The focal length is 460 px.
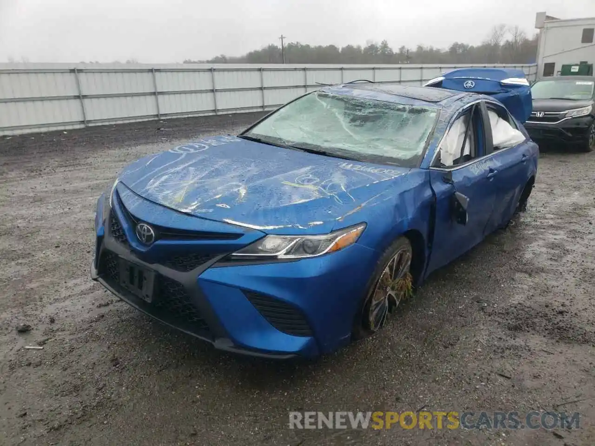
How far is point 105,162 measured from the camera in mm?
9281

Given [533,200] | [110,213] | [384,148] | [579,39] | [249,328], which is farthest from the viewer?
[579,39]

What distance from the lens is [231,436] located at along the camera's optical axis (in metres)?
2.19

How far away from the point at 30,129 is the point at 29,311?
1352cm

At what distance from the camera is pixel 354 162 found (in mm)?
3191

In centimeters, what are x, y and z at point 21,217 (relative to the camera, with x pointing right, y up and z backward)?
(-332, 7, -551)

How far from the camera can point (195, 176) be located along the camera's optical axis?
2.90m

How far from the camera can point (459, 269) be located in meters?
4.24

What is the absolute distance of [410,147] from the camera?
339 cm

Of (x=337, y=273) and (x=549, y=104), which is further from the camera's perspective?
(x=549, y=104)

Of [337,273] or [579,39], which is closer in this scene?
[337,273]

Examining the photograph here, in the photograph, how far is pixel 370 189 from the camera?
9.00ft

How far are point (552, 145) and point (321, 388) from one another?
1103 centimetres

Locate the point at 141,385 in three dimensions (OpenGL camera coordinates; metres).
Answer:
(-0.86, -0.89, -2.52)

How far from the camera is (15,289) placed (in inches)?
142

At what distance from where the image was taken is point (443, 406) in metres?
2.45

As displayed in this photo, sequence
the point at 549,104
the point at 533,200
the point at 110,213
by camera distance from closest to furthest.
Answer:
the point at 110,213 → the point at 533,200 → the point at 549,104

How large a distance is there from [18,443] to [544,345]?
3069 millimetres

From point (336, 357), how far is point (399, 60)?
240 feet

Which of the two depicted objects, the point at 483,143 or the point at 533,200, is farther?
the point at 533,200

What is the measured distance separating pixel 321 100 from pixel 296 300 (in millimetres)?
2486

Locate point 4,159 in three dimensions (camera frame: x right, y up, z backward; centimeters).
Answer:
(-622, 136, -974)

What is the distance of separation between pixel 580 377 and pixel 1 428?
314 centimetres
